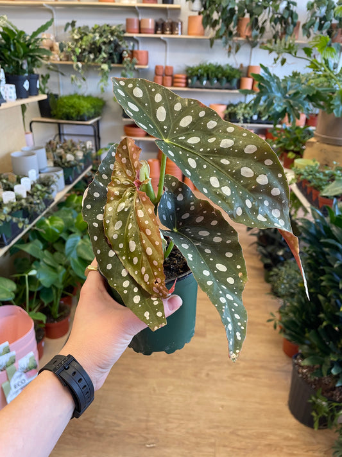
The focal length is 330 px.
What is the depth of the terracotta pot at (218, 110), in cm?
410.0
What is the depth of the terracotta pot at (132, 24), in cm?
385.0
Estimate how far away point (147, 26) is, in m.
3.850
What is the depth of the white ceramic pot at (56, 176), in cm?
230.5
